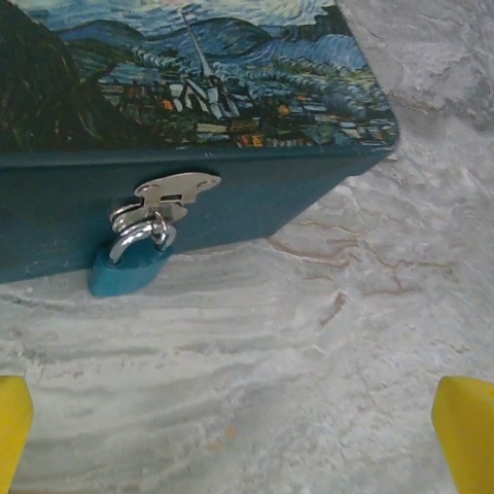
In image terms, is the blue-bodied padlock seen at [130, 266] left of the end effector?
yes
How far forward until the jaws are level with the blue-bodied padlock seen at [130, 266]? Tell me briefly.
Looks like 44 mm.
